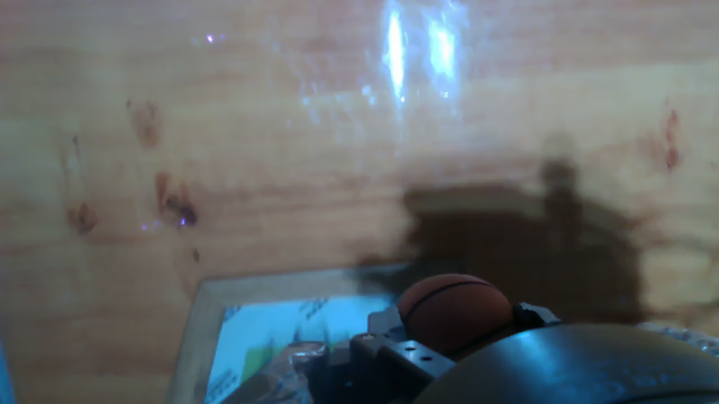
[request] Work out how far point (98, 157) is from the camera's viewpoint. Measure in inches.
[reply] 19.2 inches
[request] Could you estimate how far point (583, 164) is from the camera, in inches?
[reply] 17.6 inches
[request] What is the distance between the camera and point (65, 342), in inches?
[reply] 20.8 inches
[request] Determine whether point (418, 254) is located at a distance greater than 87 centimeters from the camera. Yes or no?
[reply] No
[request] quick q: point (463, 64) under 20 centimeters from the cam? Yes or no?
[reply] No
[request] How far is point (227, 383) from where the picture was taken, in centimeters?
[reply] 42.0 centimeters
